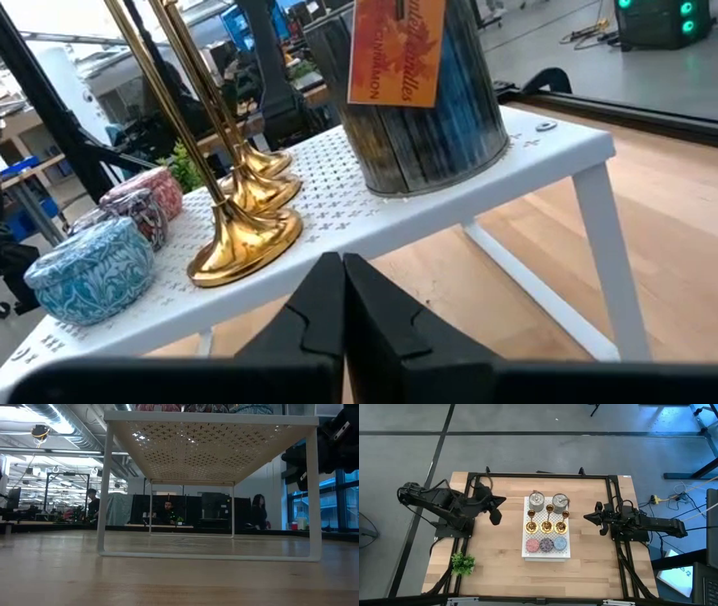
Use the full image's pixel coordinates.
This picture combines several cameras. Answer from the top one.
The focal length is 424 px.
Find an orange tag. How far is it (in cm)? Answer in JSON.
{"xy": [400, 33], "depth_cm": 16.0}
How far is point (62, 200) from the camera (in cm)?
538.1
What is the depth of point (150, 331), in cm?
19.6
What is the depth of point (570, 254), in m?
0.345
